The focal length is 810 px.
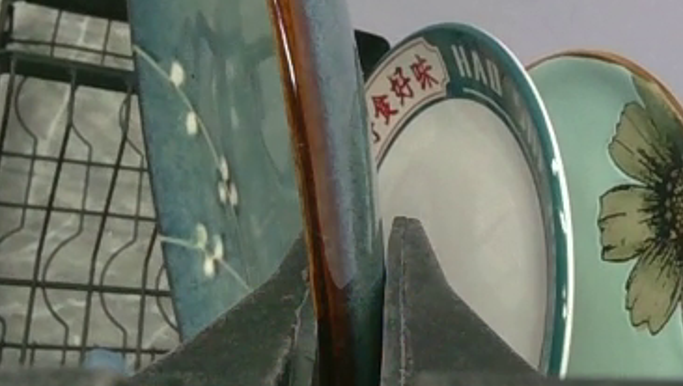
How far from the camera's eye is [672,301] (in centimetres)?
27.5

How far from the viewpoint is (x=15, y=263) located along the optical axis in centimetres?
54.3

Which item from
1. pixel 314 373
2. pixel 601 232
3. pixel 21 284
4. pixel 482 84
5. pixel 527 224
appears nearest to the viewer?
pixel 314 373

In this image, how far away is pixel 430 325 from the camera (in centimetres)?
9.3

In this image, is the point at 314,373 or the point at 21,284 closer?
the point at 314,373

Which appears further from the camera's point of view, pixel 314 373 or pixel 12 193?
pixel 12 193

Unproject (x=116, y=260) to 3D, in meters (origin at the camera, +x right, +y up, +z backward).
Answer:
(-0.152, -0.045, -0.570)

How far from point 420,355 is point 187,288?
19.9 cm

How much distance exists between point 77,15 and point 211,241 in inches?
16.02

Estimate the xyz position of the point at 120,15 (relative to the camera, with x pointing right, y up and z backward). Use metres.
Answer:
(-0.163, 0.132, -0.605)

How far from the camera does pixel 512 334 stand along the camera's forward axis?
0.25 meters

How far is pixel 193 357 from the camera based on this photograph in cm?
8.5

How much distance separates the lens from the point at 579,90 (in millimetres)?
320

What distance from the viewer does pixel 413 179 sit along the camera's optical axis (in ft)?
1.11

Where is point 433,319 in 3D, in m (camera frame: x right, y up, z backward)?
(0.011, -0.014, -0.094)

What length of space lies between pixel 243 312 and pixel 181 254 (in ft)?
0.59

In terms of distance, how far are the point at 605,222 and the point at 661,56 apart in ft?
1.31

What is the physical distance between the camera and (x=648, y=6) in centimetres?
61.8

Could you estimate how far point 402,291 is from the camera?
0.10 metres

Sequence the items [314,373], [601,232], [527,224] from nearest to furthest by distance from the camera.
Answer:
[314,373] < [527,224] < [601,232]

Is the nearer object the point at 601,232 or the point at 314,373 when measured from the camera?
the point at 314,373

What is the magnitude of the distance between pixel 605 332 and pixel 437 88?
0.11 metres

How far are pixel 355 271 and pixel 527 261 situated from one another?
0.509ft
